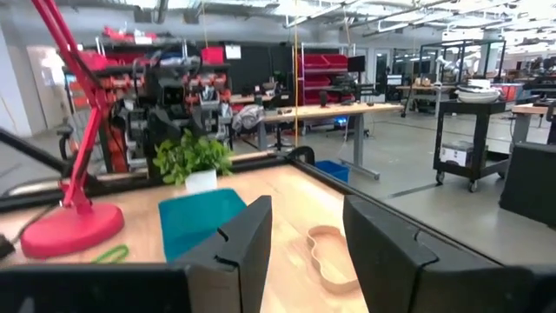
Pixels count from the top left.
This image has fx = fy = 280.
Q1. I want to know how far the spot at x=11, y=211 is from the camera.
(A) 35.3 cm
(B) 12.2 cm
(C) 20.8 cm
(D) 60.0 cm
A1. D

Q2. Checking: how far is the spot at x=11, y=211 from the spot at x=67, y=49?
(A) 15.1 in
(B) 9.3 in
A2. A

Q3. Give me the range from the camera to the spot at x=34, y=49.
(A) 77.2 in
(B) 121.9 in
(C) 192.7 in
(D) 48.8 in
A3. C

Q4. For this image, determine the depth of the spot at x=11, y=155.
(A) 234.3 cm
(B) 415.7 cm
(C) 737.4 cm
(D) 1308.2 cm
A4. B

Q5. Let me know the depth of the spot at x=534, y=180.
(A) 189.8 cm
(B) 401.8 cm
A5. A

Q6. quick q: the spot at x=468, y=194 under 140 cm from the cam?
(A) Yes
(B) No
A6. B

